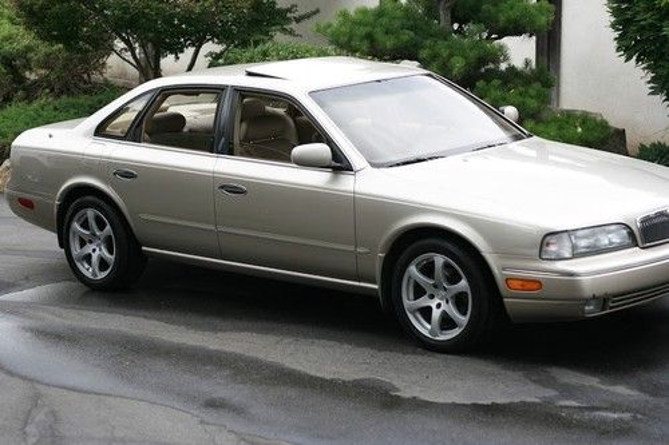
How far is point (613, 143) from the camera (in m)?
13.488
